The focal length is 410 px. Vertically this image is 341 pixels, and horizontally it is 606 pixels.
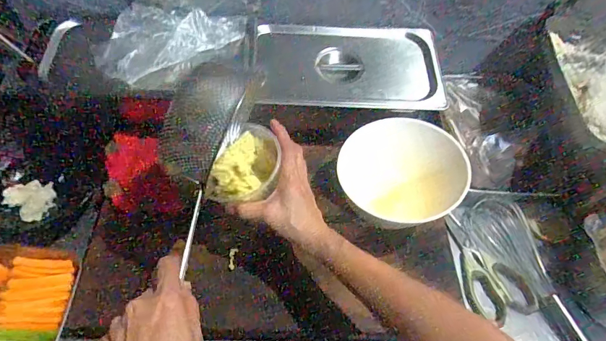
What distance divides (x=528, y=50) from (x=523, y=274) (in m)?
0.369

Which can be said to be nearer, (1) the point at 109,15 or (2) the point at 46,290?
(2) the point at 46,290

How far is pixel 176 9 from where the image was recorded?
65.8cm

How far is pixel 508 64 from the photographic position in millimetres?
718

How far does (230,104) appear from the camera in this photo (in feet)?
2.110

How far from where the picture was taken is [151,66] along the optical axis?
601mm

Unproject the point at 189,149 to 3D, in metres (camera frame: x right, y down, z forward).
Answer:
(-0.172, -0.032, 0.615)

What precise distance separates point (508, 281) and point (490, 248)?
5.2cm

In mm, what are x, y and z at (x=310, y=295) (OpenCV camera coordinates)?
(10, 168, 548)

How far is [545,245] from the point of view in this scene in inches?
26.09

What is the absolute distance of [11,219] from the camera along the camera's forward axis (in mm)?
607

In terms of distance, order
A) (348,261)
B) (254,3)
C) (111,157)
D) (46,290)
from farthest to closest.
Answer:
(254,3), (111,157), (46,290), (348,261)

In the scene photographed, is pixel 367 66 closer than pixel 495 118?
Yes

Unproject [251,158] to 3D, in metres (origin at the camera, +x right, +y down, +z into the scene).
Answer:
(-0.066, -0.015, 0.523)

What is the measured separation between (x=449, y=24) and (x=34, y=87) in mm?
694

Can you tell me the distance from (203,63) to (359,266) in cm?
39.5

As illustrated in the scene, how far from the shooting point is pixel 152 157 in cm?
61.0

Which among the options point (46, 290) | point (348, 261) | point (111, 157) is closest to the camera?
point (348, 261)

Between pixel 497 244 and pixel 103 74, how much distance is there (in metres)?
0.642

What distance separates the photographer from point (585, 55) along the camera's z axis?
27.45 inches

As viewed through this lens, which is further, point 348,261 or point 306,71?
point 306,71

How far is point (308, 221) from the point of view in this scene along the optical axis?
0.462 meters

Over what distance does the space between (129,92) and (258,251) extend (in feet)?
0.980
